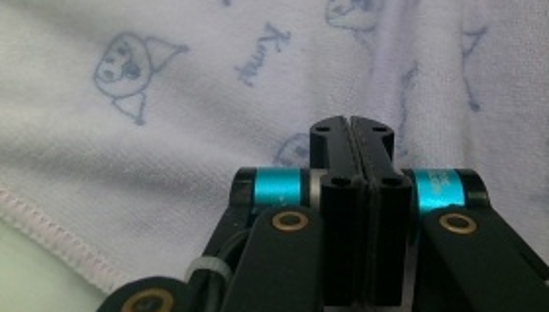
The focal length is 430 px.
camera to the point at (x=128, y=242) distance pls
Give it in inches. No need to be exact.
4 in
How far does the point at (x=104, y=220) lie from the point of view of this shot in inches? No need to be exact.
4 in
How far off is the point at (x=59, y=189) from the point at (x=381, y=201) in inches? No need to be exact.
3 in
Give me the depth of the point at (x=59, y=189). Give it in inches. No need to be exact.
4 in
Now find how far the point at (x=99, y=161) is from the point at (x=349, y=197). Give it in inches. No need to be exact.
2 in
Which is nearest the camera out of the point at (x=99, y=161) and the point at (x=381, y=201)?
The point at (x=381, y=201)
how far away is the point at (x=349, y=197) from the camera in this shot
Give it in inches. No need to be exact.
3 in
Find the depth of the point at (x=118, y=248). Give it in inches. No need to be exact.
4 in
